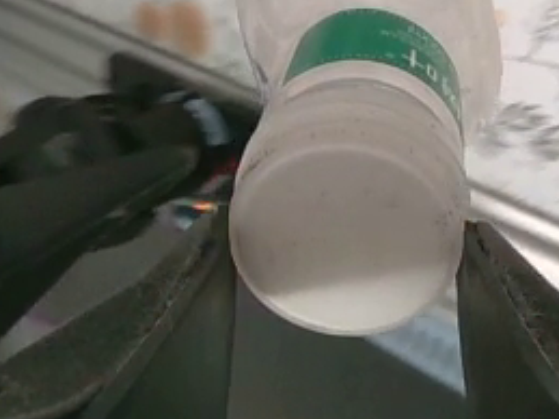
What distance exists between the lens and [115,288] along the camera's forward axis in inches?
29.35

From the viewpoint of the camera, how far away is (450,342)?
0.496 metres

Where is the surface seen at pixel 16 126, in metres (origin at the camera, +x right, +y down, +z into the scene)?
(-0.145, -0.047, 0.484)

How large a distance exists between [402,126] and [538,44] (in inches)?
10.96

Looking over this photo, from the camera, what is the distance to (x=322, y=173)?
131mm

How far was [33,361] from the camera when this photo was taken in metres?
0.087

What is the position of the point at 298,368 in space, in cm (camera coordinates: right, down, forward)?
(1.5, 10.9, 60.7)

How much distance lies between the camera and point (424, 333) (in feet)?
1.666

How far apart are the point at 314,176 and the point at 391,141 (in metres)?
0.013

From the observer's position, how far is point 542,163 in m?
0.407

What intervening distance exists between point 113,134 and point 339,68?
0.339m

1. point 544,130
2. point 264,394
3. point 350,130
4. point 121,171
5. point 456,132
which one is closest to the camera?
point 350,130

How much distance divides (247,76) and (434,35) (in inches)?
14.13

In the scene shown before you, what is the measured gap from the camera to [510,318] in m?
0.095

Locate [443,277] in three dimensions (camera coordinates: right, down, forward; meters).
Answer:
(0.027, 0.011, 0.140)

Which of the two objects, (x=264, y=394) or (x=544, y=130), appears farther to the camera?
(x=264, y=394)

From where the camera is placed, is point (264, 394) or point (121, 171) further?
point (264, 394)

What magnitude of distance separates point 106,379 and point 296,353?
53.1 centimetres

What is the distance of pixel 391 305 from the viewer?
5.58 inches

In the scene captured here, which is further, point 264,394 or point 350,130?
point 264,394

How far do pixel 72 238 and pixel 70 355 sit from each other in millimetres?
157

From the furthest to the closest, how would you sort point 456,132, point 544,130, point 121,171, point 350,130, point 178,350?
point 544,130, point 121,171, point 456,132, point 350,130, point 178,350

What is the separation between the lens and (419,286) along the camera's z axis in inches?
5.50
